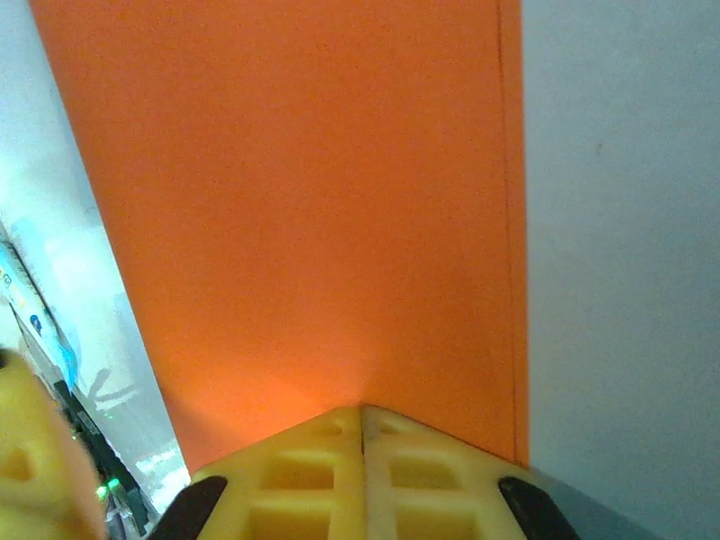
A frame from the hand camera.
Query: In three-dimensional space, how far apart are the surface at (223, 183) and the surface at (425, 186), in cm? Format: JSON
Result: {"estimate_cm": 5.2}
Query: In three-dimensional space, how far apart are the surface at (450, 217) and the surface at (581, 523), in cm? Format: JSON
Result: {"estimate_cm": 4.9}
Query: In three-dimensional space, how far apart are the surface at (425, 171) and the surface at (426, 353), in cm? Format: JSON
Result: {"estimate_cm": 3.0}
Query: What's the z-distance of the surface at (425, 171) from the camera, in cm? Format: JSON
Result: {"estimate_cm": 6.1}
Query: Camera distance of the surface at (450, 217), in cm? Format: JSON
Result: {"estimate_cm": 6.1}
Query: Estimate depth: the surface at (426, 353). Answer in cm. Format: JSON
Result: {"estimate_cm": 7.4}
